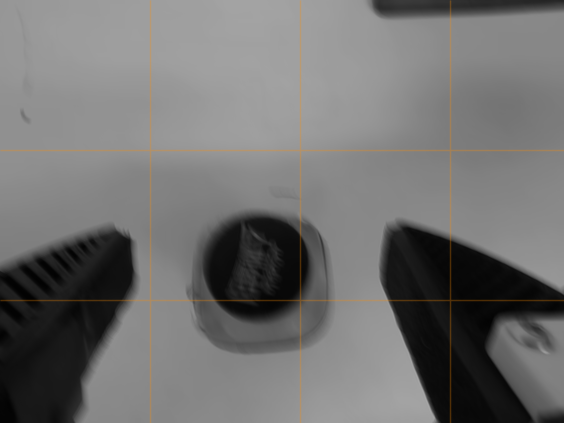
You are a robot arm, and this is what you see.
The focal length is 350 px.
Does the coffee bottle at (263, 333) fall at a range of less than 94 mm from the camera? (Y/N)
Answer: N
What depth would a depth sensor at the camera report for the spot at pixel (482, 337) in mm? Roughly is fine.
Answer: ~70 mm
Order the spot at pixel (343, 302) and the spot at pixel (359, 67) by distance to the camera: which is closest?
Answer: the spot at pixel (343, 302)
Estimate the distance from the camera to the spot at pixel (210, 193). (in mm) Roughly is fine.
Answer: ~304 mm
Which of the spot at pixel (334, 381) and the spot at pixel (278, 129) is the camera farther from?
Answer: the spot at pixel (278, 129)
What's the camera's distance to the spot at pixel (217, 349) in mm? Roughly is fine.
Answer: ~268 mm
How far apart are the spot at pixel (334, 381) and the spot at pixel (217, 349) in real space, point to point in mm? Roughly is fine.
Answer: ~94 mm
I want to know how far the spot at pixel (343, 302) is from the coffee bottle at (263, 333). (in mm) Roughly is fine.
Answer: ~149 mm
